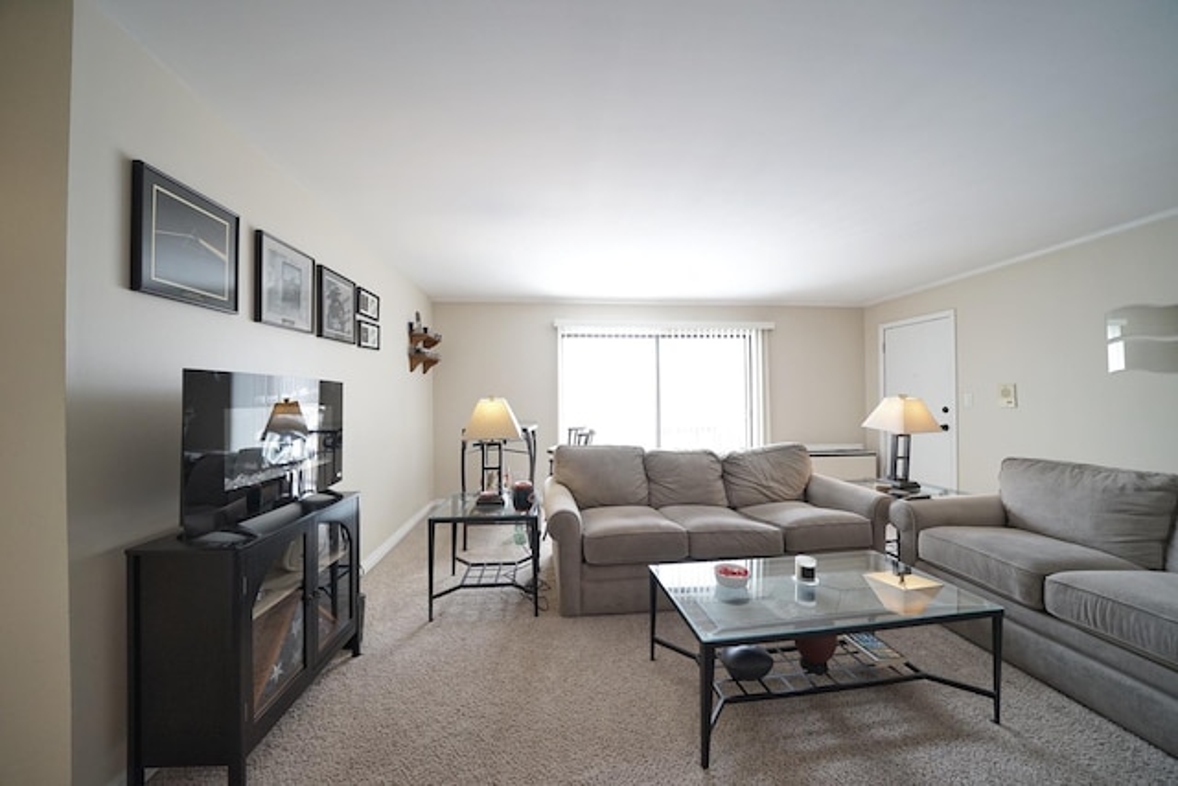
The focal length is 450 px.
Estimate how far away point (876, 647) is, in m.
1.98
